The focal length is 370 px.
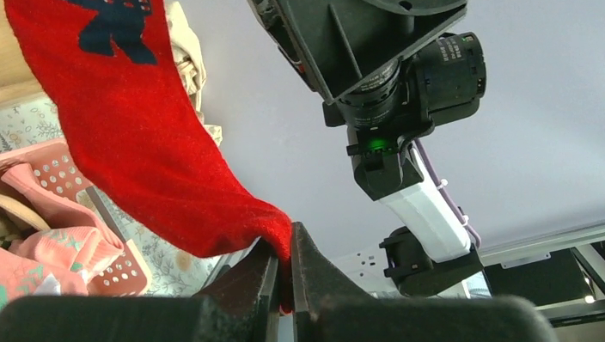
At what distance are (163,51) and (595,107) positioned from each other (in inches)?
33.37

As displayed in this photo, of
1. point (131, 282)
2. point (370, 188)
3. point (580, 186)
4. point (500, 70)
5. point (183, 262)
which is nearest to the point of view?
point (370, 188)

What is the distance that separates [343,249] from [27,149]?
762 mm

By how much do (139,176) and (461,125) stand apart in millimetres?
752

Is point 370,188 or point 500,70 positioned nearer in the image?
point 370,188

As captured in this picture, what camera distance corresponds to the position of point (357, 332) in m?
0.032

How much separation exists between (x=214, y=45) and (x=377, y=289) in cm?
60.3

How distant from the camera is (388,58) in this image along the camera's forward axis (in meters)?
0.220

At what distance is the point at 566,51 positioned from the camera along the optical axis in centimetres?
69.0

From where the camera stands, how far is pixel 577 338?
4018mm

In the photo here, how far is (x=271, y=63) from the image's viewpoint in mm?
807

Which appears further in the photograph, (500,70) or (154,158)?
(500,70)

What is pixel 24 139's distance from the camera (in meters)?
0.457

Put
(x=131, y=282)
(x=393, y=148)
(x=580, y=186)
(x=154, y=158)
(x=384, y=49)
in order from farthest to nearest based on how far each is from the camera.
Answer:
1. (x=580, y=186)
2. (x=131, y=282)
3. (x=393, y=148)
4. (x=384, y=49)
5. (x=154, y=158)

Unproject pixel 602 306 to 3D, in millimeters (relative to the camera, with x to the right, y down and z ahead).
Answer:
(3369, 1523, 4172)

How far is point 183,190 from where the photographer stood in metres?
0.130

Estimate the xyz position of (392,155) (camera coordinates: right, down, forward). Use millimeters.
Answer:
(82, -14, 341)

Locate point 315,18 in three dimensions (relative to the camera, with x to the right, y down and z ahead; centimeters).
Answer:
(0.6, -7.5, 18.3)

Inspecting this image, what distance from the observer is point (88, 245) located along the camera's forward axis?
40.0 cm

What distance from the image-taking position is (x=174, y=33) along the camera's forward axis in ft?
2.213

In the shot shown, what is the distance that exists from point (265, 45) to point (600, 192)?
0.778 m

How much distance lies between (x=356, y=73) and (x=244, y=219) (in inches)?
5.25

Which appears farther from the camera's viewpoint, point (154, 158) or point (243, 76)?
point (243, 76)
